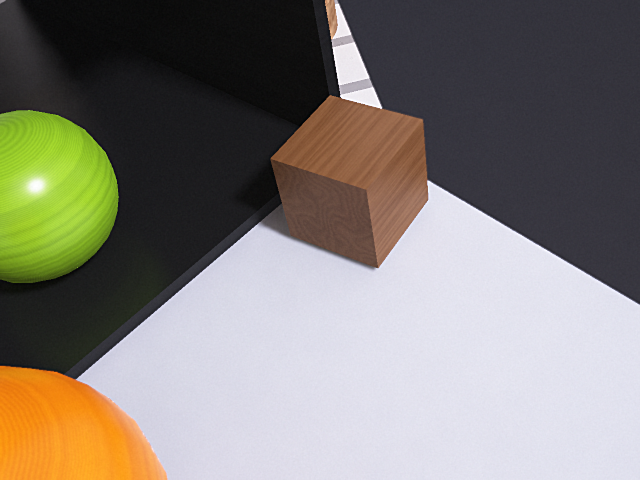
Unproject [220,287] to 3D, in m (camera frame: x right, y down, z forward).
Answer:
(-0.036, 0.017, 0.274)

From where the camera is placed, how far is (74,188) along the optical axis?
0.814 ft

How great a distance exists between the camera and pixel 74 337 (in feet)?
0.846

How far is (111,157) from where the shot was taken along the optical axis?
32.4 cm

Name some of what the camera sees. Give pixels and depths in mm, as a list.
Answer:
- cube (353, 178): 243 mm

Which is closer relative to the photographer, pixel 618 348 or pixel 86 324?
pixel 618 348

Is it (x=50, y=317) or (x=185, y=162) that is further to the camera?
(x=185, y=162)

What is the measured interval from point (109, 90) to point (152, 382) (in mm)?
168

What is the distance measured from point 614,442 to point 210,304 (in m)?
0.138

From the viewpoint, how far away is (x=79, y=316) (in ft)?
0.866

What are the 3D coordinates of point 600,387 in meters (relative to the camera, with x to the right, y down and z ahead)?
(0.083, 0.043, 0.224)

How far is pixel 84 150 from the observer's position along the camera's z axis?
0.841 feet

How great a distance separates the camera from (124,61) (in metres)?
0.376

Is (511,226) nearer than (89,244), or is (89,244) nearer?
(89,244)

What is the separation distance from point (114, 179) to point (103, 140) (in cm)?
7.0

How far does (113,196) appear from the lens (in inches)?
10.48

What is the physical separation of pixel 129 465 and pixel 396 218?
0.132m

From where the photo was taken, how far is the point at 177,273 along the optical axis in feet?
0.889
